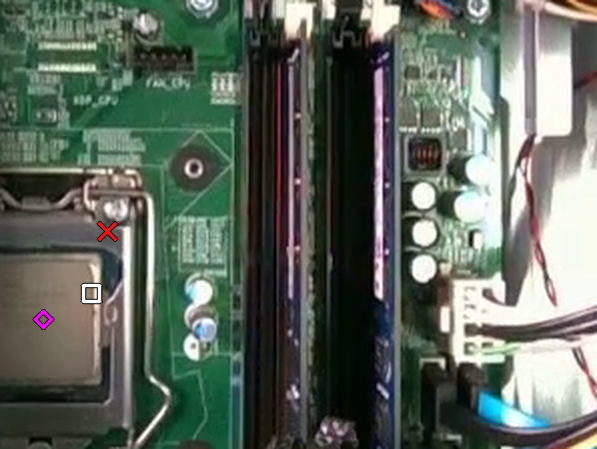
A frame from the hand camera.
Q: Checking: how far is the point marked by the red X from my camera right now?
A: 19.8 cm
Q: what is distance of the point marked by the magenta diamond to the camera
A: 19.6 cm
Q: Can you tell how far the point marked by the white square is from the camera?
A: 19.7 cm
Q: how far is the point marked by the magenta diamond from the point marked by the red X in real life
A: 2.7 cm
